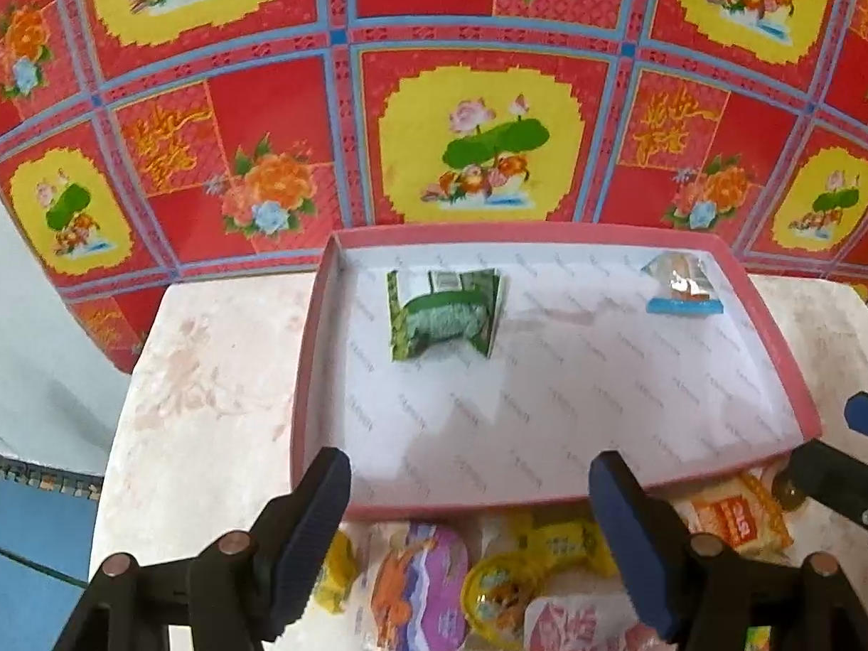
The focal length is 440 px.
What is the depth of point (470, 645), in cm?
14.7
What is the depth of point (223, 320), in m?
0.251
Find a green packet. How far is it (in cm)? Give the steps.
Location: (431, 304)
Opposite edges: (390, 315), (495, 314)
Span in pixels = √((495 - 390)² + (315 - 314)²) = 105 px
Actual span ≈ 5.7 cm
Depth = focal length · actual span / span in pixels = 440 · 5.7 / 105 = 23.9 cm
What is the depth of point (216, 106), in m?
0.180
